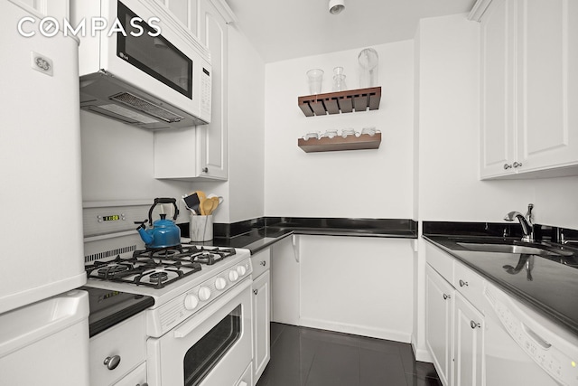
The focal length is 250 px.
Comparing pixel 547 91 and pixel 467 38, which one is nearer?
pixel 547 91

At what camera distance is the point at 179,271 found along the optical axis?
1.00 m

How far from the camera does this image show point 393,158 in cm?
221

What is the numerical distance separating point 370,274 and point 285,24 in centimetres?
220

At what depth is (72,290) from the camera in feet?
1.90

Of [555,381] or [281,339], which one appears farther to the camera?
[281,339]

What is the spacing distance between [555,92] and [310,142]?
4.73 ft

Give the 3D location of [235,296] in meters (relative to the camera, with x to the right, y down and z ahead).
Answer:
(-0.26, 0.51, 1.22)

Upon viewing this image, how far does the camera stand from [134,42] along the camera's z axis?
3.37ft

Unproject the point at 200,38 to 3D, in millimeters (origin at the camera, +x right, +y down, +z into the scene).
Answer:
(-554, -971, 1577)

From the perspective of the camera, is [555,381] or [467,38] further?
[467,38]

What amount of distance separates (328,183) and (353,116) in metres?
0.65

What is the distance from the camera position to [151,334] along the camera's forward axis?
80 centimetres

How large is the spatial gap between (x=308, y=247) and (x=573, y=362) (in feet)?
6.20

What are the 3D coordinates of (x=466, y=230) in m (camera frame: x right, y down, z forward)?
(1.31, 0.28, 1.85)

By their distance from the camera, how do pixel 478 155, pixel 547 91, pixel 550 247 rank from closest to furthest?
1. pixel 547 91
2. pixel 550 247
3. pixel 478 155

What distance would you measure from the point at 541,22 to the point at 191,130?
1.91 metres

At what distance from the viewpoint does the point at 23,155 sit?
1.53ft

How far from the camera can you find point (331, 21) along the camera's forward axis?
1.94 metres

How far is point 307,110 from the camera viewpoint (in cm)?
227

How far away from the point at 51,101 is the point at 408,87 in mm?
2372

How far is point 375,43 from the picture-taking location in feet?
7.30

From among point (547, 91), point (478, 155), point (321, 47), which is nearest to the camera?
point (547, 91)
